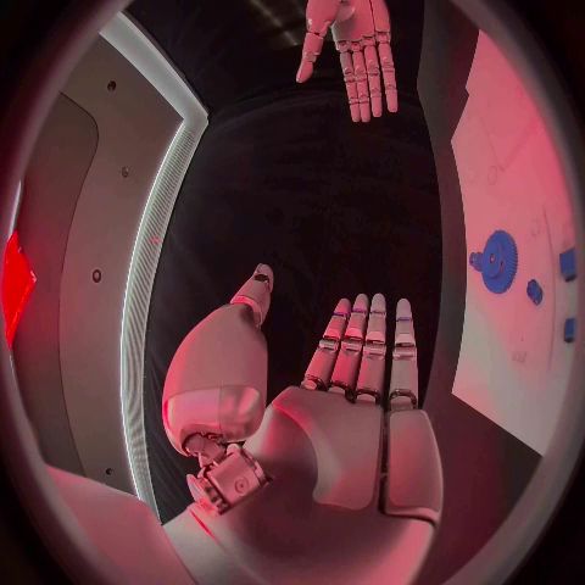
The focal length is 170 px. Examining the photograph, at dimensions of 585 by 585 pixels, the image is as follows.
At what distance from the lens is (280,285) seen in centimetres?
65.6

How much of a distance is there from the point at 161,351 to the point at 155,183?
1028 millimetres

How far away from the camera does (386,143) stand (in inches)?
22.09

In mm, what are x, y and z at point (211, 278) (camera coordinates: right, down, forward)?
(-439, -66, 812)

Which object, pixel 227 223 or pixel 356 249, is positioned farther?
pixel 227 223

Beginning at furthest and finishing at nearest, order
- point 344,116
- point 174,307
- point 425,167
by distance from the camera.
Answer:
point 174,307
point 344,116
point 425,167

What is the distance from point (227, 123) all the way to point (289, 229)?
1098mm

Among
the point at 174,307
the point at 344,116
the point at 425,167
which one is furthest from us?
the point at 174,307

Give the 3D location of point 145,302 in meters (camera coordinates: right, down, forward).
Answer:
(-1.136, 0.053, 0.966)

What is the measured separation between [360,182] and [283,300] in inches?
19.44

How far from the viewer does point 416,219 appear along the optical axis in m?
0.495

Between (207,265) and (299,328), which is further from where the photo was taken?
(207,265)

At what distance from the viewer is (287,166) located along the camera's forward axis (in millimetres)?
728

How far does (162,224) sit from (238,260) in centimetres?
87.5

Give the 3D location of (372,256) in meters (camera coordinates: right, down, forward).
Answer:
(0.270, -0.105, 0.541)

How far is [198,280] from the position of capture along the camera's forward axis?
850 mm

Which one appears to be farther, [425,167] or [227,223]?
[227,223]

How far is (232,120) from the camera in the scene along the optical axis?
1.004 m

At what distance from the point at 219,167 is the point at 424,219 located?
1.180 meters

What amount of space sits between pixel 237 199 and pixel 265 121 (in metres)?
0.499

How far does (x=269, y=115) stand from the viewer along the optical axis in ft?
2.758

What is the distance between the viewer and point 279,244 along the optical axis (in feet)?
2.248

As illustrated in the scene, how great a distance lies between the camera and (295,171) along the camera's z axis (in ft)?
2.318
